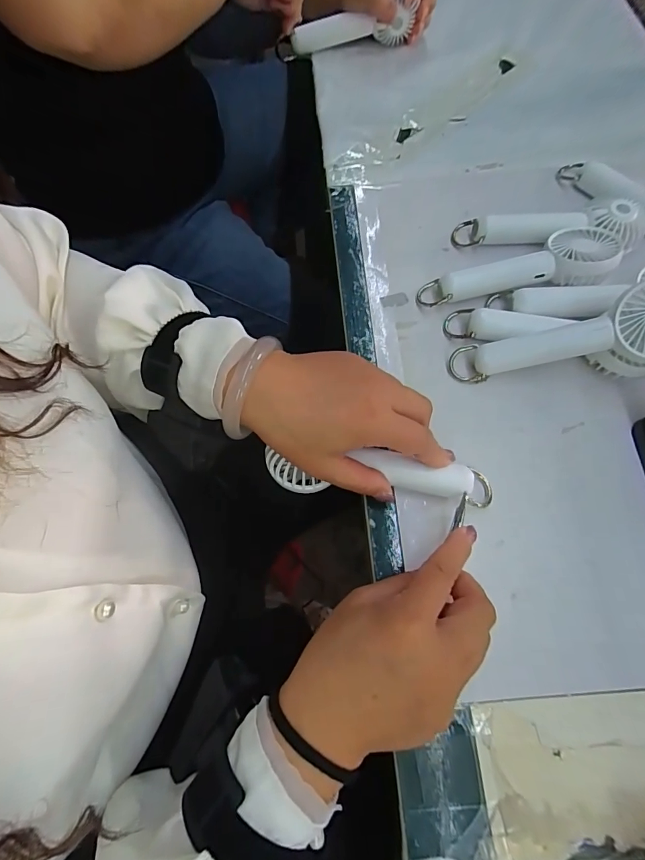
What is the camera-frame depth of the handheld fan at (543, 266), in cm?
35.5
